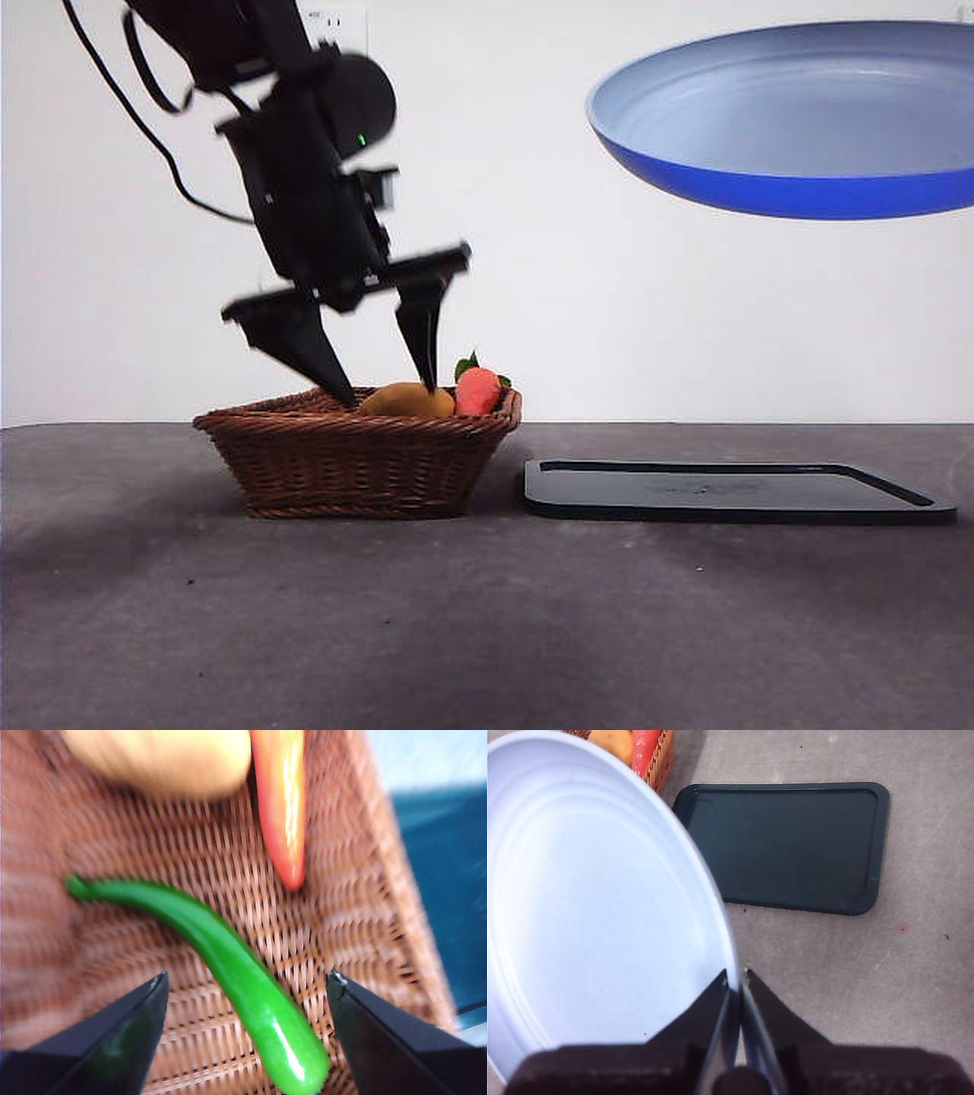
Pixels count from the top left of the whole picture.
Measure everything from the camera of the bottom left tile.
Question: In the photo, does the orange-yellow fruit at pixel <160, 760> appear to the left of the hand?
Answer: yes

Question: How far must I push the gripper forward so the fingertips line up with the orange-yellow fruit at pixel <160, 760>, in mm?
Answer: 76

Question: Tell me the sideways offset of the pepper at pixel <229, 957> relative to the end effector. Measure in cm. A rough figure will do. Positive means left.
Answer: 1

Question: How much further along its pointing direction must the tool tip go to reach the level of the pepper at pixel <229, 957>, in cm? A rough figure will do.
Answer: 5

